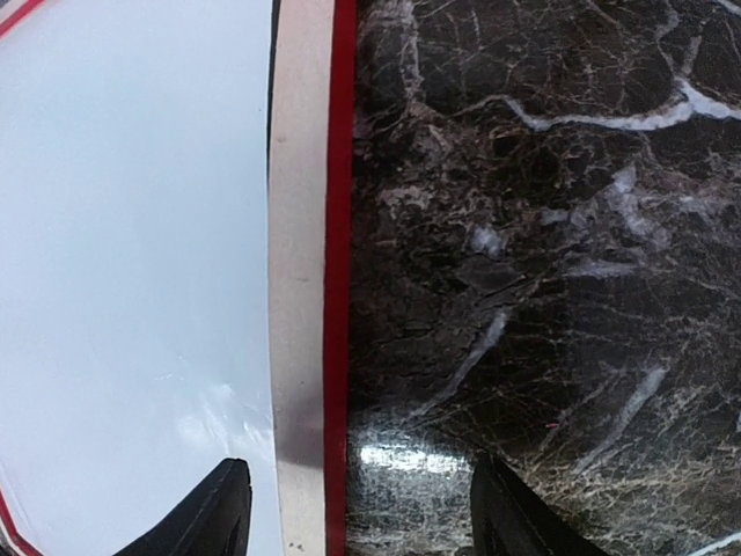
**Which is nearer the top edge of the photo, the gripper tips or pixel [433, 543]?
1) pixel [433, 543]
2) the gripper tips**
2

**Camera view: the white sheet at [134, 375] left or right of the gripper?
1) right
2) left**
2

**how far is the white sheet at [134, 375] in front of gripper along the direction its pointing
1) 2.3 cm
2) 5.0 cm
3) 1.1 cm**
2

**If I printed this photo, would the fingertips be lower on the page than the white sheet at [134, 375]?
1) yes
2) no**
1

